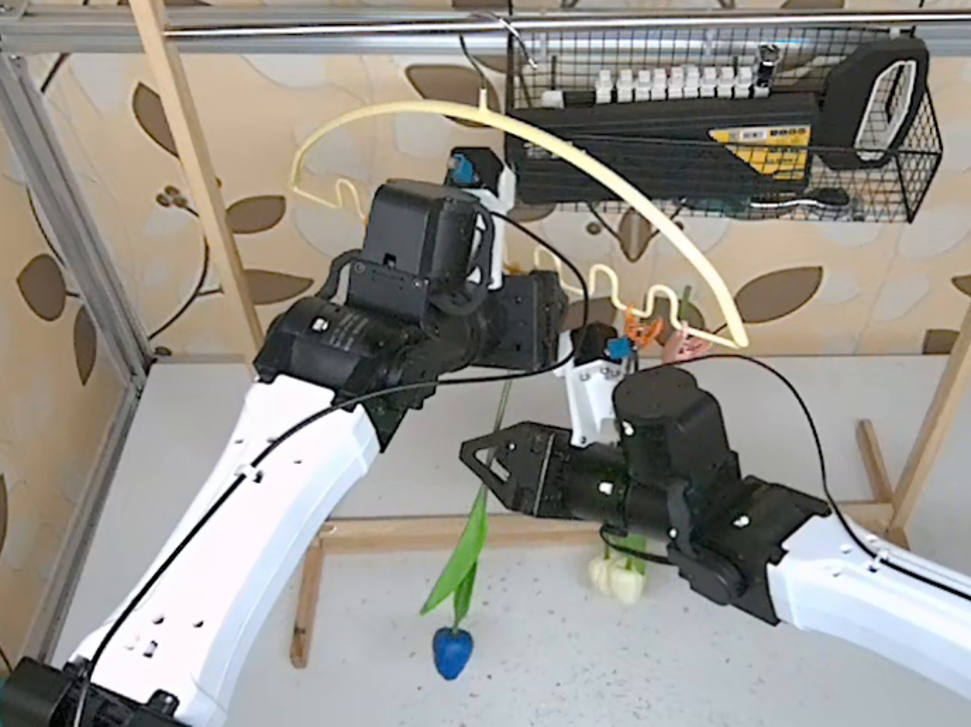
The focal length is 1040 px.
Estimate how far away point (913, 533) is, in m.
1.050
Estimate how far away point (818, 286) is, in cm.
118.3
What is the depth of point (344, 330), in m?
0.556
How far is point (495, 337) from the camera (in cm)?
69.3
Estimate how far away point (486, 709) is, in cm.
95.8
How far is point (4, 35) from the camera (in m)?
0.934
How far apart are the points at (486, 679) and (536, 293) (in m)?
0.426
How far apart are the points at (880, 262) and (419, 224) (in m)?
0.727
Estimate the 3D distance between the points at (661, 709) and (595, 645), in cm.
8.9
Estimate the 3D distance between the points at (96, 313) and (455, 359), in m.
0.723
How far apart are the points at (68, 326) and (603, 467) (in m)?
0.727
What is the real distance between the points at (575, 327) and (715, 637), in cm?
36.9
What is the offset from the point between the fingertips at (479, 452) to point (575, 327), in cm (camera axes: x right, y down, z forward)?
7.6, -9.4, -4.7
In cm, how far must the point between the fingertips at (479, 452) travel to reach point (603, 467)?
13.3
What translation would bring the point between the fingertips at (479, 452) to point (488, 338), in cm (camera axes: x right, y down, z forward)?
1.8, -7.3, -14.4
